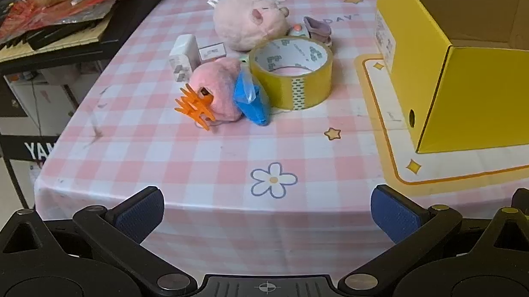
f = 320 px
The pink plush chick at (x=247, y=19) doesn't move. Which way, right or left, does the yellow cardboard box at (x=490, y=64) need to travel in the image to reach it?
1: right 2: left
2
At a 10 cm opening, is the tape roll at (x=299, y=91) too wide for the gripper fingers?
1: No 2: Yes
1
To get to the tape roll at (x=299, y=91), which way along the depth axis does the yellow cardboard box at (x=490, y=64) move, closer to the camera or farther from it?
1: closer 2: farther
2
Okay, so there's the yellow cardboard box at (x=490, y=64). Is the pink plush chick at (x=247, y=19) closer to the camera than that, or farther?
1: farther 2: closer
1
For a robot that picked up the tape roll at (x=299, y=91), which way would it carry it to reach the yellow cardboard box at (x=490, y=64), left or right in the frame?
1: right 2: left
1
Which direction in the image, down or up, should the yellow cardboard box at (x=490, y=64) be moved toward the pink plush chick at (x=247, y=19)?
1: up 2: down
1
